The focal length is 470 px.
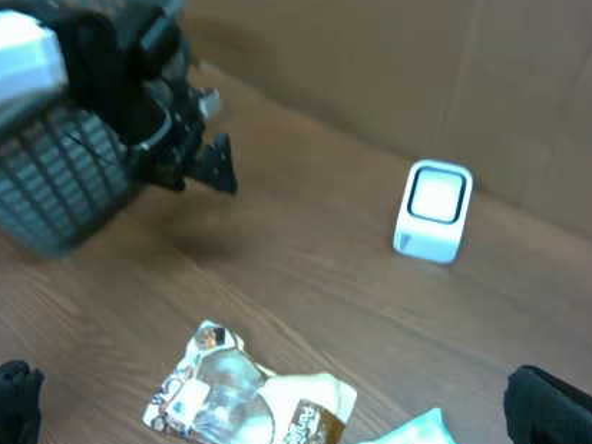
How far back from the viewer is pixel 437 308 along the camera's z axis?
64.1 cm

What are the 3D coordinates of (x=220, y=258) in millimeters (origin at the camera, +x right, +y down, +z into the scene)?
(-119, 57, 722)

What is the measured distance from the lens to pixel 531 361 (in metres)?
0.59

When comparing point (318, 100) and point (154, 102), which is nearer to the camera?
point (154, 102)

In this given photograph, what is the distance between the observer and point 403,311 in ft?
2.11

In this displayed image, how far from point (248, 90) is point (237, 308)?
0.52m

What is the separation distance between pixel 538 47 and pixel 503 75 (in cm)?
5.9

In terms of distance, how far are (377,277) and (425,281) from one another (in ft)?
0.22

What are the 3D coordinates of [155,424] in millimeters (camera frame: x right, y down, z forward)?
(-170, 245, 558)

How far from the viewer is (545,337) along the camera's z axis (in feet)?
1.99

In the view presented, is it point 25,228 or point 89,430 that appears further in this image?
point 25,228

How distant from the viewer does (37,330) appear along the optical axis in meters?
0.67

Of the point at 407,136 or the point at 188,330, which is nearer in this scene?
the point at 188,330

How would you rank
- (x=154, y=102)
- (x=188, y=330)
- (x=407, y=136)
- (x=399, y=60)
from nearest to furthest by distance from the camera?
(x=154, y=102) → (x=188, y=330) → (x=399, y=60) → (x=407, y=136)

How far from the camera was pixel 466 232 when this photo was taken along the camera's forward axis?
28.24 inches

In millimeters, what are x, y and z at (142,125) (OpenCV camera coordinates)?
(-165, -104, 493)

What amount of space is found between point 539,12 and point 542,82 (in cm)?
8.9

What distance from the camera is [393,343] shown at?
616 mm

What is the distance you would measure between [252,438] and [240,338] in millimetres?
126

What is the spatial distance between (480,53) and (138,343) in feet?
1.99

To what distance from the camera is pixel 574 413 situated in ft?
0.25

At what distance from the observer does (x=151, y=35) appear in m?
0.48

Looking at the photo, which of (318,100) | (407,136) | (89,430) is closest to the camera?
(89,430)
